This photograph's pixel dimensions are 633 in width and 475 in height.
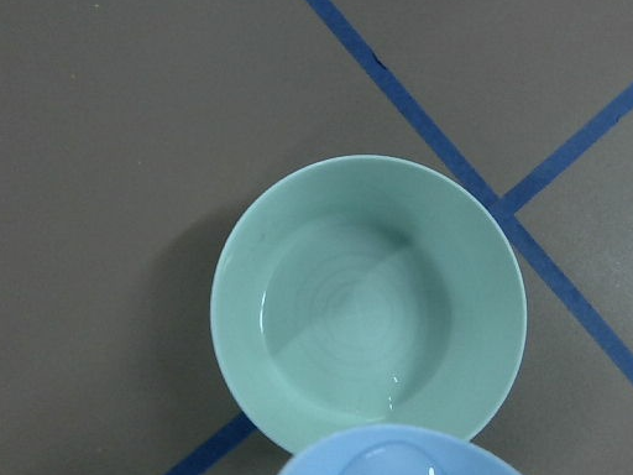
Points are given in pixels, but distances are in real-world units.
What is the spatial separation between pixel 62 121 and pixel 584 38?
10.31 inches

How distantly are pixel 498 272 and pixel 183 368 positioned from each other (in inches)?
5.55

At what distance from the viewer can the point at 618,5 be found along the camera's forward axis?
299 millimetres

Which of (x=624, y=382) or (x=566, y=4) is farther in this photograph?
(x=566, y=4)

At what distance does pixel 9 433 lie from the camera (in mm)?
243

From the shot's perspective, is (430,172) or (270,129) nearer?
(430,172)

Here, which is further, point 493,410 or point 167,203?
point 167,203

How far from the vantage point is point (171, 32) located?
28.2 centimetres

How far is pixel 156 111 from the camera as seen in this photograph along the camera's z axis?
0.274 meters

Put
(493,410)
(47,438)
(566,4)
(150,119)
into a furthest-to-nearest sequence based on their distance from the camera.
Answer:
(566,4), (150,119), (47,438), (493,410)

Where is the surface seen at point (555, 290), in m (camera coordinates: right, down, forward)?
(0.115, 0.025, 0.267)

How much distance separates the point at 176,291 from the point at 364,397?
0.096 metres

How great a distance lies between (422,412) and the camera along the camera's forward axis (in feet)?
0.783

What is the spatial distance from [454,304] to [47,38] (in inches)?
8.93

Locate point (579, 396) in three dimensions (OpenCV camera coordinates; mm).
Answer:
(123, 74, 258)

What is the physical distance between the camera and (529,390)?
25.7 cm

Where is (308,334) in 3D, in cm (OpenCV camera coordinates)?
(-0.4, 4.3, 25.4)

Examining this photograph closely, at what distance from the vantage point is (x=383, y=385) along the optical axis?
25.1 cm

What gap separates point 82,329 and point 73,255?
33 mm

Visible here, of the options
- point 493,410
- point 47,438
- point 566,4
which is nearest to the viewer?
point 493,410

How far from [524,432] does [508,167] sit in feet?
0.413

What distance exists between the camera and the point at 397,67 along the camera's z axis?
11.22 inches

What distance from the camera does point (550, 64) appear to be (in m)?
0.290
